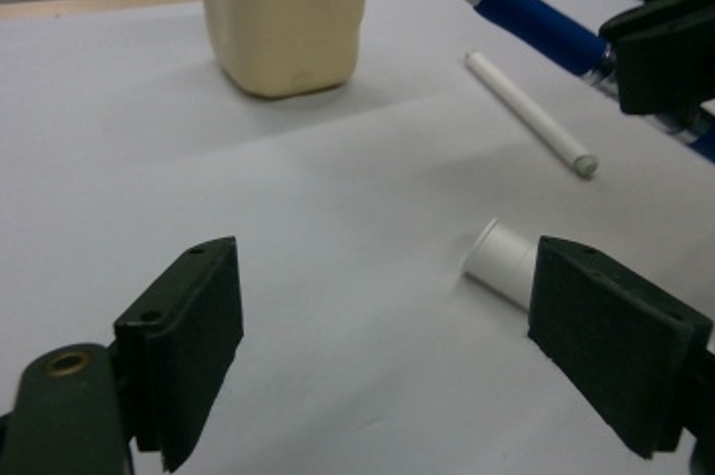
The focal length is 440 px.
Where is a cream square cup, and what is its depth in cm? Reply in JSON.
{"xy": [282, 39], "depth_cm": 24.4}
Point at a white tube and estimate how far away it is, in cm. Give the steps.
Location: (500, 262)
Opposite edges: (492, 291), (524, 237)
Span in the image = sqrt((524 - 492)^2 + (291 - 237)^2) = 63 px
Real span: about 2.5 cm
Depth = focal length * real span / span in the image = 440 * 2.5 / 63 = 17.5 cm
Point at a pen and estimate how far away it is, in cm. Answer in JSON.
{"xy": [546, 29], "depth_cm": 12.2}
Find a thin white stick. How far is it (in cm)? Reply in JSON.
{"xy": [530, 113], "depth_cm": 28.2}
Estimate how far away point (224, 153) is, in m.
0.23
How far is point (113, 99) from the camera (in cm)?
26.0
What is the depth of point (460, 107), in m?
0.29
